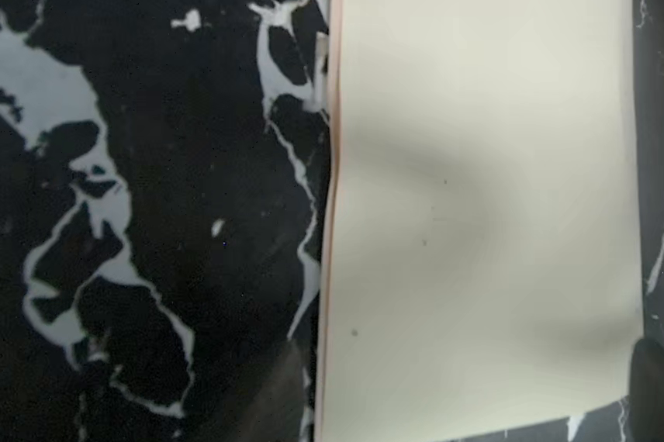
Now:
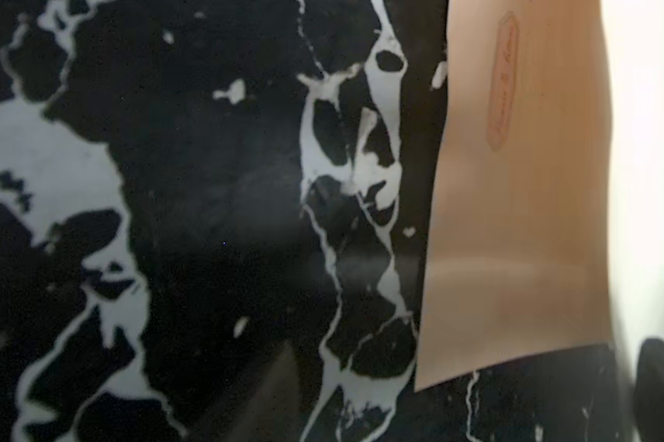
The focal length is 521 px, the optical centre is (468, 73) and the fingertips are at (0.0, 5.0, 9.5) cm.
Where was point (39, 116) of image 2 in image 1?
[23, 44]
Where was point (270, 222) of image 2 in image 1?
[236, 134]
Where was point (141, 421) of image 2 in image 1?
[133, 305]
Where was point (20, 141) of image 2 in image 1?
[9, 64]
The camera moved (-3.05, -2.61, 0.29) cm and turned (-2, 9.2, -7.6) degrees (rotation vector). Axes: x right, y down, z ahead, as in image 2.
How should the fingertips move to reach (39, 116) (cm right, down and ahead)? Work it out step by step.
Match in image 1: (23, 44)
Lens distortion: small
With the camera's turn undone = (23, 44) rotated by (2, -9.2, 7.6) degrees = (-138, -56)
Parallax in x = -138 - 39 = -177 px
Pixels from centre = -138 - 468 = -606 px
Depth = (focal length * move right - pixels from centre * move ahead) / parallax = (521 * (-3.05) - (-606) * 0.29) / (-177) = (-1589.05 - (-175.74)) / (-177) = -1413.31 / (-177) = 8.0 cm
Right of the camera = (x - centre x) * depth / focal length = (39 - 468) * 8.0 / 521 = -6.6 cm
Down from the camera = (y - centre y) * depth / focal length = (116 - 73) * 8.0 / 521 = 0.7 cm
Offset = (right, down, depth) - fingertips = (-6.6, 0.7, 8.0) - (0.0, 5.0, 9.5) = (-6.6, -4.3, -1.5) cm
Would closing now pinch that exact spot? no
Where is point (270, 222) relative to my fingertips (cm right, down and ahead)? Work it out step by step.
Match in image 1: (236, 134)
Lens distortion: small
With the camera's turn undone = (236, 134) rotated by (2, -9.2, 7.6) degrees = (122, 81)
Parallax in x = 122 - 270 = -148 px
Pixels from centre = 122 - 468 = -346 px
Depth = (focal length * move right - pixels from centre * move ahead) / parallax = (521 * (-3.05) - (-346) * 0.29) / (-148) = (-1589.05 - (-100.34)) / (-148) = -1488.71 / (-148) = 10.1 cm
Right of the camera: about -3.8 cm
Down from the camera: about 2.7 cm
Offset = (right, down, depth) - fingertips = (-3.8, 2.7, 10.1) - (0.0, 5.0, 9.5) = (-3.8, -2.3, 0.6) cm
Would closing now pinch that exact spot? no
